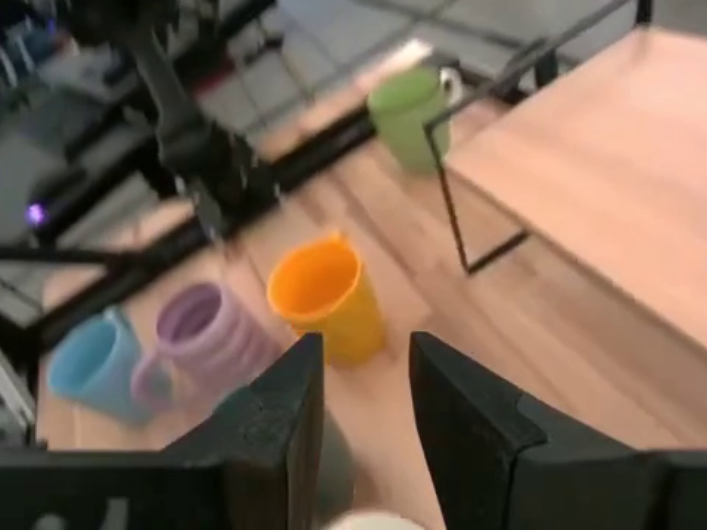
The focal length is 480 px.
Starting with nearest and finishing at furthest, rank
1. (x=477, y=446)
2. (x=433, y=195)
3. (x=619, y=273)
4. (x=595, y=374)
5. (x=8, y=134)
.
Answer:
(x=477, y=446)
(x=619, y=273)
(x=595, y=374)
(x=433, y=195)
(x=8, y=134)

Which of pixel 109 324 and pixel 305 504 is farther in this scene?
pixel 109 324

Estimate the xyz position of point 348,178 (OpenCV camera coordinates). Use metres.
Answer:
(-0.008, -0.118, 0.656)

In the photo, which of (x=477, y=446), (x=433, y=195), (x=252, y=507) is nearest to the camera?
(x=252, y=507)

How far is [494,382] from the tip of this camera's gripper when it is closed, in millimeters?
34

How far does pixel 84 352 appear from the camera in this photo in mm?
493

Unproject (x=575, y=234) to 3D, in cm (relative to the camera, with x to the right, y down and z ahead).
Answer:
(13.1, -1.8, 29.1)

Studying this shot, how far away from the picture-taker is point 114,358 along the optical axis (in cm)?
45.5

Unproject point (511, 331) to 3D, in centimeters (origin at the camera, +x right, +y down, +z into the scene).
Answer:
(13.9, 5.9, 42.8)

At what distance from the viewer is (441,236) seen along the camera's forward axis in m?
0.531

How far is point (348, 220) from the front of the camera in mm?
601

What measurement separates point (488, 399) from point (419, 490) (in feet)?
1.094

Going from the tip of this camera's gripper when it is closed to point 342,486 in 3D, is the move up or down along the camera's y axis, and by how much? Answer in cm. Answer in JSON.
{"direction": "down", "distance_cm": 14.2}

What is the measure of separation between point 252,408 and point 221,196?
24.07 inches

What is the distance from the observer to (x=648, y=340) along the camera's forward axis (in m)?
0.383

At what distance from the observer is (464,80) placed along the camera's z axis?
690 mm

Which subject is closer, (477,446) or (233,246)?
(477,446)

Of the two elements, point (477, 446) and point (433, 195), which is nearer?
point (477, 446)

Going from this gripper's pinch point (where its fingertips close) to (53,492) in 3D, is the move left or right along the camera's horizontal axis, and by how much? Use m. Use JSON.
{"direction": "left", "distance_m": 0.026}

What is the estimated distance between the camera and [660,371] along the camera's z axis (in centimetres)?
36.5

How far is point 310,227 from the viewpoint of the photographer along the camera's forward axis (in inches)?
24.40

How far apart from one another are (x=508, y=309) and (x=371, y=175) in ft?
0.921

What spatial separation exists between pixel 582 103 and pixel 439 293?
208 mm

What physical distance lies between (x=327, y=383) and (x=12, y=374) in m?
0.438

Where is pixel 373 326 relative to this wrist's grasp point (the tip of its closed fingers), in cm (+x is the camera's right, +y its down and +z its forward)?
(1.4, 3.7, 33.3)

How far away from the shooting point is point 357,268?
0.429 m

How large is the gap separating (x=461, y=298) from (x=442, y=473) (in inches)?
15.46
